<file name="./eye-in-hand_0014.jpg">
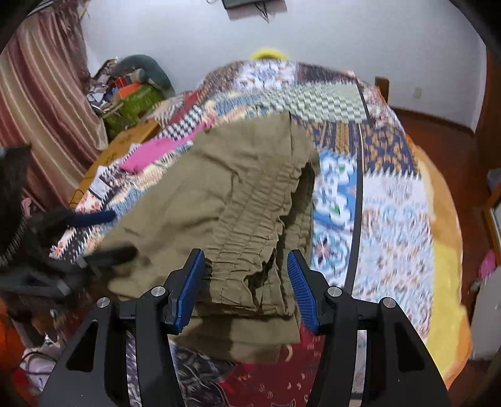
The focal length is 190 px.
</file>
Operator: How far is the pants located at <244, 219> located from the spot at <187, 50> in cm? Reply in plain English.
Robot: 167.6 cm or so.
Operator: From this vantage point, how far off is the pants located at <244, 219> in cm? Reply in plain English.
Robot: 14.8 cm.
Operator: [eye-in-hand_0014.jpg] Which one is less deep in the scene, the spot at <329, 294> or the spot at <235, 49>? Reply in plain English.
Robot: Going with the spot at <329, 294>.
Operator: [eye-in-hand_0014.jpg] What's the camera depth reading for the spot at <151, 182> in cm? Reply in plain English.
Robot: Close to 30.6 cm.
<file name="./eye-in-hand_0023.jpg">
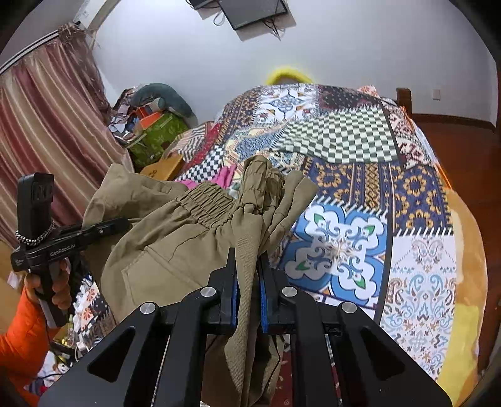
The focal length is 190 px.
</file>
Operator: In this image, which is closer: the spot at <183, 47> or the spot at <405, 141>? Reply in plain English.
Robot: It looks like the spot at <405, 141> is nearer.
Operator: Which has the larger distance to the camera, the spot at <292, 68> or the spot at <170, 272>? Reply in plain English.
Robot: The spot at <292, 68> sits farther back.
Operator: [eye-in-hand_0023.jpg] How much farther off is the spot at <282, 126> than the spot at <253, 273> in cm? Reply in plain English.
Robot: The spot at <282, 126> is 38.9 cm farther back.
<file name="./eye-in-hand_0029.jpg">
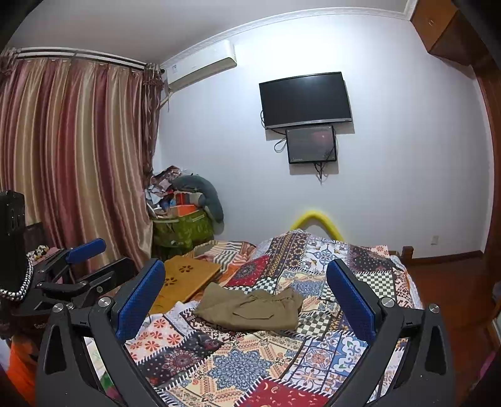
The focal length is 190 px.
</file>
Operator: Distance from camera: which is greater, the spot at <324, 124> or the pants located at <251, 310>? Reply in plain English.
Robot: The spot at <324, 124> is the more distant one.
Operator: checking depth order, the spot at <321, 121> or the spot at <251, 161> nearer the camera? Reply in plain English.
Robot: The spot at <321, 121>, by the look of it.
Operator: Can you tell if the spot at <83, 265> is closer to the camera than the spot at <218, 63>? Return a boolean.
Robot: true
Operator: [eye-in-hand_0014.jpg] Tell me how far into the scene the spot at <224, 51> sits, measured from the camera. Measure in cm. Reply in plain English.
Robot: Somewhere near 112.0 cm.
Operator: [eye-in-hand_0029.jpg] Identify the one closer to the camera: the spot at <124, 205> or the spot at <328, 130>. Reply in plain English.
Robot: Looks like the spot at <328, 130>.
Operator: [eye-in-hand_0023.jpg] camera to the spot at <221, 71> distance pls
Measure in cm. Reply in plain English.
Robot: Estimated at 122.9 cm.
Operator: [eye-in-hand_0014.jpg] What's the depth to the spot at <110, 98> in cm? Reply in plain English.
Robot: It's 119.9 cm away.
